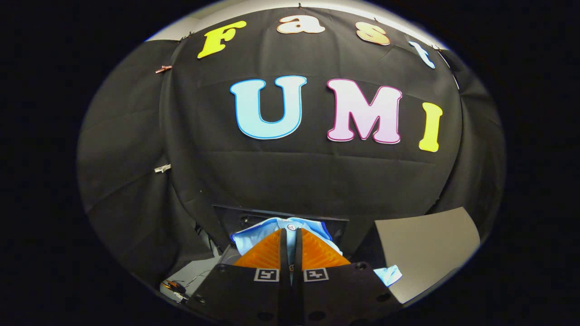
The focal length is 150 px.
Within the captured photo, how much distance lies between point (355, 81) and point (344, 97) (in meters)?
0.107

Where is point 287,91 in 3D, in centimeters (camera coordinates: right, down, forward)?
(-2.2, -36.1, 52.5)

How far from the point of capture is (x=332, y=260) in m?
0.081

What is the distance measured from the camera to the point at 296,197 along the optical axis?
723 mm

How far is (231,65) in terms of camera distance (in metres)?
0.463

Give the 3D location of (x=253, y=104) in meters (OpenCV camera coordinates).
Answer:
(-0.168, -0.310, 0.552)

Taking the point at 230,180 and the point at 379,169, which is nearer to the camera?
the point at 379,169

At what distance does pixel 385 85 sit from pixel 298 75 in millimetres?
388

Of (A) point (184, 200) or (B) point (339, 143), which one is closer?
(B) point (339, 143)

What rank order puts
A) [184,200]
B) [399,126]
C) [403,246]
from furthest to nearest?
[184,200], [399,126], [403,246]

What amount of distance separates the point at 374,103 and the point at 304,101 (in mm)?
302

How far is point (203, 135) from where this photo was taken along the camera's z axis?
0.615m

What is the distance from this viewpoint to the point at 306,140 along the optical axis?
24.05 inches

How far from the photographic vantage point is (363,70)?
17.48 inches

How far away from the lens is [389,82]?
44.5 centimetres

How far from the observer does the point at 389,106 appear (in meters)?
0.501

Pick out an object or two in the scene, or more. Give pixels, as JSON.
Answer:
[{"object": "light blue shirt", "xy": [277, 223]}]
